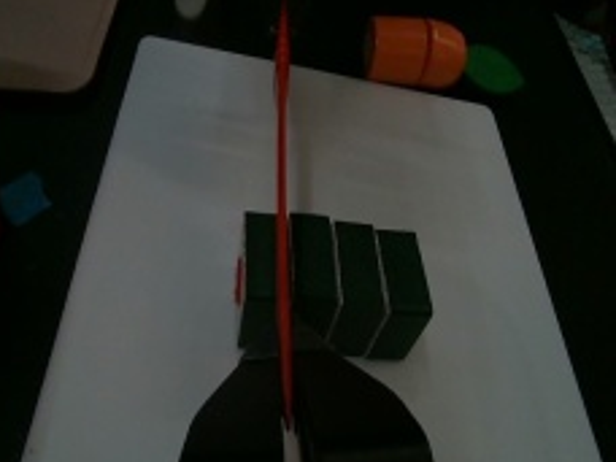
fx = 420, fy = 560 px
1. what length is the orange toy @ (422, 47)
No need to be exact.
Around 0.08 m long.
